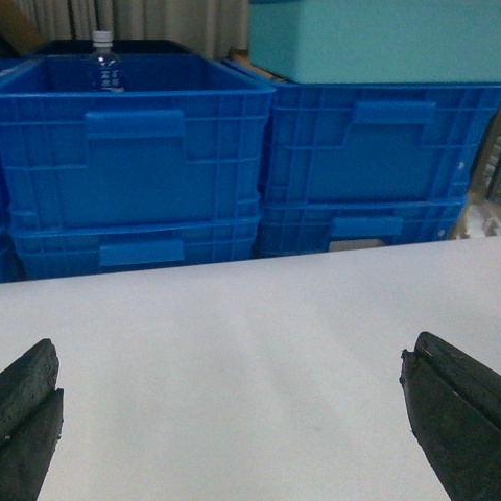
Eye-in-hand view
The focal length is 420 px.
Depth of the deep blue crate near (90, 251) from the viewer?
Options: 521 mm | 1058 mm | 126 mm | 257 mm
521 mm
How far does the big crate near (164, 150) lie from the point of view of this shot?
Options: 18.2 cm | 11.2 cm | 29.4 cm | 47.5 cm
47.5 cm
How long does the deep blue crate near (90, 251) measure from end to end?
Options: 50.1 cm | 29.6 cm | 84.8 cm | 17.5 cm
29.6 cm
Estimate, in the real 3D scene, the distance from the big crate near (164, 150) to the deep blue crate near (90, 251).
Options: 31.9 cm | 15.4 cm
15.4 cm
